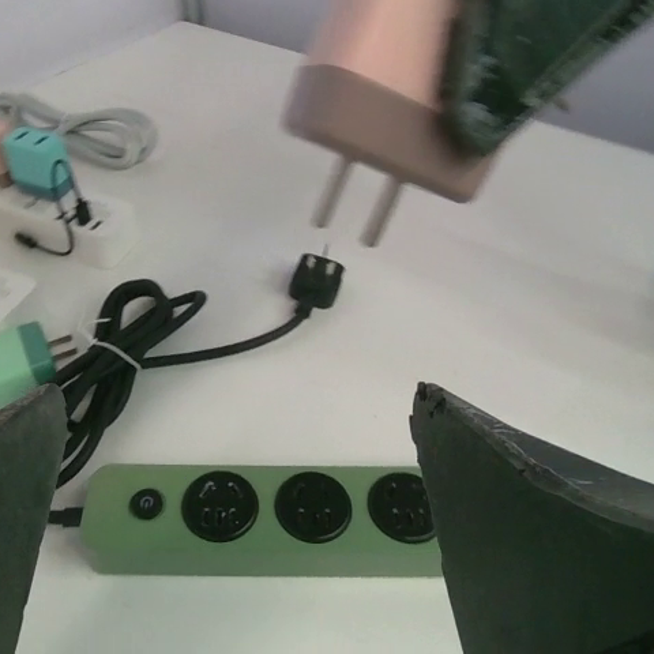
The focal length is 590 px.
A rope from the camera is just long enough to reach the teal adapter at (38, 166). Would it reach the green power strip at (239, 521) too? yes
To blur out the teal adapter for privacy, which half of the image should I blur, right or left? left
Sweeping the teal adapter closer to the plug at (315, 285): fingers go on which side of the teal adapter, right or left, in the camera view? left
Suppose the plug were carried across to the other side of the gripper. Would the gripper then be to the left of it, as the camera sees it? no
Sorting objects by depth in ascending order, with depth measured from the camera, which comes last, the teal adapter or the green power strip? the teal adapter
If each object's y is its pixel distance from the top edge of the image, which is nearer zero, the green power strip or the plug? the plug
